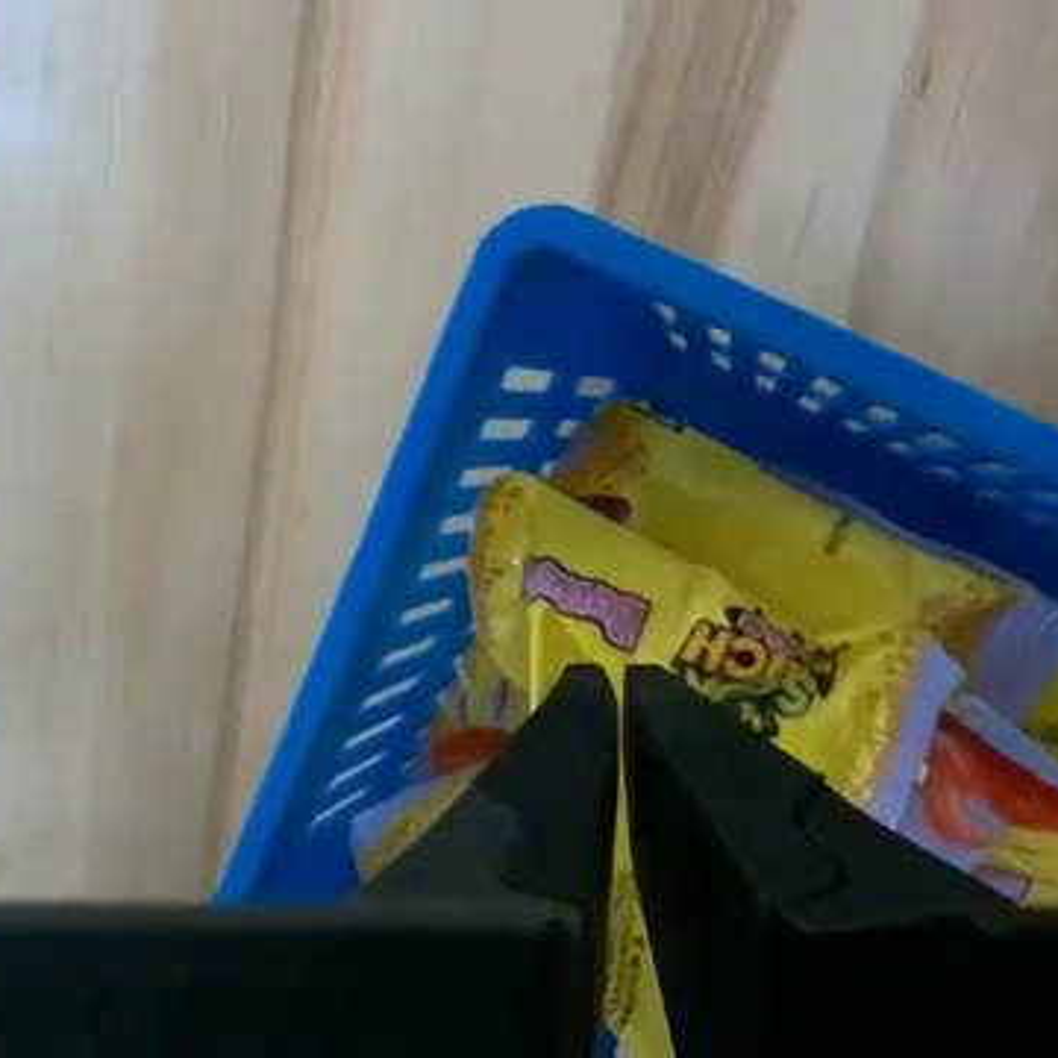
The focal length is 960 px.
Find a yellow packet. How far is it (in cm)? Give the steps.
Location: (806, 553)
Opposite edges: (577, 443), (970, 635)
Size in the image = √((970 − 577)² + (635 − 443)²) = 437 px
Actual size ≈ 6.1 cm
Distance from the camera = focal length × actual size ÷ size in the image = 960 × 6.1 ÷ 437 = 13.4 cm
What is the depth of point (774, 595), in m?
0.13
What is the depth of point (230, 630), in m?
0.19
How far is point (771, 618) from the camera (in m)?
0.12
